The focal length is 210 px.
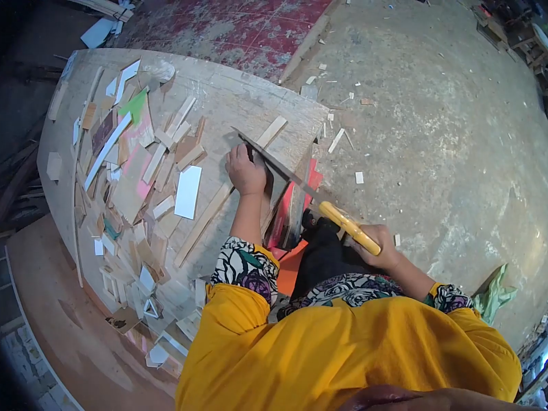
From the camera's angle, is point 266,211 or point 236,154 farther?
point 266,211

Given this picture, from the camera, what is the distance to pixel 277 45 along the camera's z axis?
3.302 ft

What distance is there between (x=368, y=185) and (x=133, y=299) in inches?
49.92

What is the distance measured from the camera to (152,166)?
1.758 ft

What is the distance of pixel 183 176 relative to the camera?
526 mm

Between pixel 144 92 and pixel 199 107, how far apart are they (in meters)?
0.276

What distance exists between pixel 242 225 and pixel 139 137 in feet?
1.526

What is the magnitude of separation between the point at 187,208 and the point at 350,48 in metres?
1.315

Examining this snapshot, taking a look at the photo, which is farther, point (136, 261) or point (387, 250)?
point (136, 261)

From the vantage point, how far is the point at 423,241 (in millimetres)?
1066

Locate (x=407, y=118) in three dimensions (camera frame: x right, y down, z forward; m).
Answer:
(0.770, -0.532, 0.986)

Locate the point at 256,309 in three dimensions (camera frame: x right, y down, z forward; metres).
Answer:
(-0.031, 0.161, 0.300)

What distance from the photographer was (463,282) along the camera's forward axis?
1013 millimetres

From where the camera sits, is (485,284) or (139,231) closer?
(139,231)

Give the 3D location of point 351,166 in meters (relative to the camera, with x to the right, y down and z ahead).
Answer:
(0.438, -0.227, 1.128)

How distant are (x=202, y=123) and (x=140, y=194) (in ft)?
0.937

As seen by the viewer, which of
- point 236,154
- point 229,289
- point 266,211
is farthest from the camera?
point 266,211

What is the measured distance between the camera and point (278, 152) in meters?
0.475

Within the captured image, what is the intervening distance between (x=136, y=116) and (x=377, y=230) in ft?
2.510

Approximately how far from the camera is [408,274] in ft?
1.058

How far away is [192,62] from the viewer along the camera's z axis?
20.00 inches

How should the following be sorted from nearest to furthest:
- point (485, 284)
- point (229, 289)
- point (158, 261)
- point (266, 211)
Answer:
point (229, 289)
point (266, 211)
point (158, 261)
point (485, 284)

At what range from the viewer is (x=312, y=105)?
453 mm
